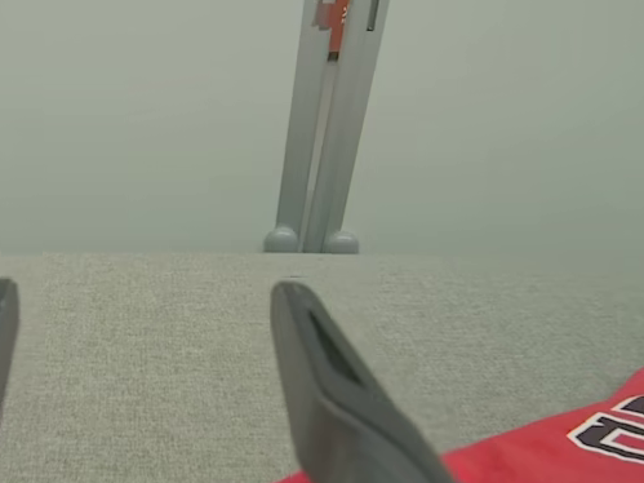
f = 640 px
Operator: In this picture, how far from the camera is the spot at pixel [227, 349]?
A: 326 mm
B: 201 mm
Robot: A
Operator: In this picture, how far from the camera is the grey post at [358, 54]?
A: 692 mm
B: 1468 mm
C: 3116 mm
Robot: A
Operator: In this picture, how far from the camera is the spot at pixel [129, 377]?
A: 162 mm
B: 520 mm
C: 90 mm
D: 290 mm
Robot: D
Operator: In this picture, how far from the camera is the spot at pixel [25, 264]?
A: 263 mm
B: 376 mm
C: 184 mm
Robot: B
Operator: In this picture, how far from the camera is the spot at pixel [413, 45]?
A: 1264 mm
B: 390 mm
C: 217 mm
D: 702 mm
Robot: D
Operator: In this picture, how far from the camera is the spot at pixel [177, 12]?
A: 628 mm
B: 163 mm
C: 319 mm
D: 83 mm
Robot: A
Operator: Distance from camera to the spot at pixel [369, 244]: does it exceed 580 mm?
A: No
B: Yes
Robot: B
